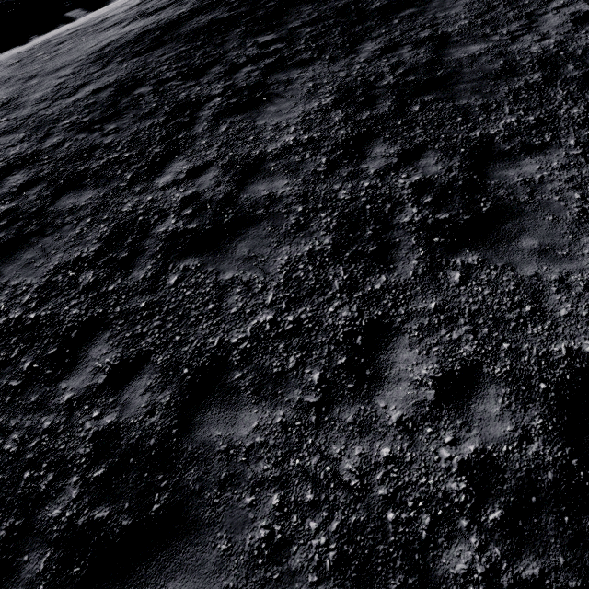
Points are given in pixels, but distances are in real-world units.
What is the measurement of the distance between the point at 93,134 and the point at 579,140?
10.3m

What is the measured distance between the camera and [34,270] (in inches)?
206

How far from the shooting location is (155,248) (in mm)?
5070

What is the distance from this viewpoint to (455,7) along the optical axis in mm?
7867

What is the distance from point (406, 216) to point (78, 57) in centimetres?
1382

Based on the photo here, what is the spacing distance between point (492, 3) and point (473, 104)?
4.51 meters

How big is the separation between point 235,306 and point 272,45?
847cm

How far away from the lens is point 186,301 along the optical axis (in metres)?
4.42

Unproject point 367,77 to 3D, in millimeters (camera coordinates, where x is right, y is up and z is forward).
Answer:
(1702, 5042, 6852)

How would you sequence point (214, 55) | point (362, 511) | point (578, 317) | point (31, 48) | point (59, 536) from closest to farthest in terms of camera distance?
point (362, 511) < point (59, 536) < point (578, 317) < point (214, 55) < point (31, 48)

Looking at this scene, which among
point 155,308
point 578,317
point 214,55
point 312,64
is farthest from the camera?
point 214,55

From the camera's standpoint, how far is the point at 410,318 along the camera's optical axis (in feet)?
12.4

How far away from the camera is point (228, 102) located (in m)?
7.26

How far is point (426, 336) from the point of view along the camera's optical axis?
3.65 m

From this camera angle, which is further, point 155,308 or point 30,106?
point 30,106

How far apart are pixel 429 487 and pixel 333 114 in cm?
673

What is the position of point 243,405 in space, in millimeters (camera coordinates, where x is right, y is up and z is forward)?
(-613, -1330, 3533)

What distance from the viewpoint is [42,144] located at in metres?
7.61

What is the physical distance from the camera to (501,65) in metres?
6.34

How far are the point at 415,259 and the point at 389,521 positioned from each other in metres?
3.14

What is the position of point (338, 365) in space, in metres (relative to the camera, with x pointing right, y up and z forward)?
(0.54, -0.88, 3.62)

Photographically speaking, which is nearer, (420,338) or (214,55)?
(420,338)

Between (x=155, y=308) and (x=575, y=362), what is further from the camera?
(x=155, y=308)
